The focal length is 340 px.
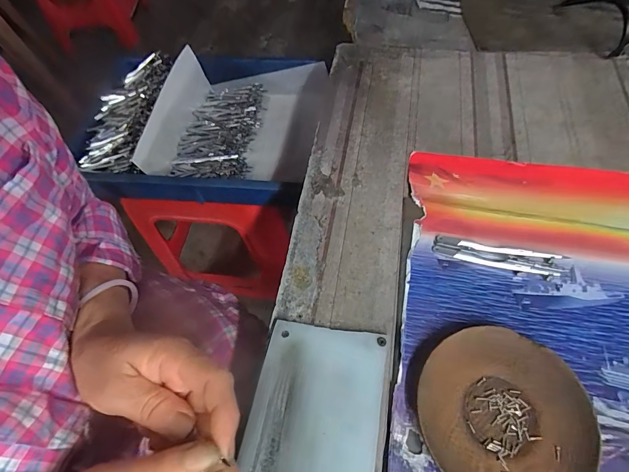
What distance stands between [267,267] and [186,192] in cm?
25.9

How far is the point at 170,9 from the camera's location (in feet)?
5.50

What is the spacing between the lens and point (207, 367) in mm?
216

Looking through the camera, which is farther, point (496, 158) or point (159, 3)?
point (159, 3)

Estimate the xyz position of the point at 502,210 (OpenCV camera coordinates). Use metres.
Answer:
(0.182, -0.025, 0.334)

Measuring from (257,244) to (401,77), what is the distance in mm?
381

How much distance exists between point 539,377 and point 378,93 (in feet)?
1.10

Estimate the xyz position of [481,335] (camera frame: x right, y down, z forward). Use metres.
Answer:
(0.130, 0.077, 0.267)

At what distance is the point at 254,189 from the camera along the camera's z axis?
491 mm

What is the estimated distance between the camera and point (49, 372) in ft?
0.75

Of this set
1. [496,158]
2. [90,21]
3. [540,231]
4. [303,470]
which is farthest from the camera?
[90,21]

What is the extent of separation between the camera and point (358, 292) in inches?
11.92

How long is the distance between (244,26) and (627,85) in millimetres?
1598

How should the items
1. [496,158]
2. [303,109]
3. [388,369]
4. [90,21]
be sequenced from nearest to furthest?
1. [388,369]
2. [496,158]
3. [303,109]
4. [90,21]

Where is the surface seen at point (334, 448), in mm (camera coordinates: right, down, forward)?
(14, 149, 241)

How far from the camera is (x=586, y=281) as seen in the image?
295mm

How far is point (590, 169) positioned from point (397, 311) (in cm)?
25.4

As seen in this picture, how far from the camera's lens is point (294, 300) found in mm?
302

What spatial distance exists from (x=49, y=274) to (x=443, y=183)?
345mm

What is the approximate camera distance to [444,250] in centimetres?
31.5

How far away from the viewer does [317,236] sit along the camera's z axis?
1.089 feet

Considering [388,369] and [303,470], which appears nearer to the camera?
[303,470]

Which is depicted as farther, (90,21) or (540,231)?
(90,21)
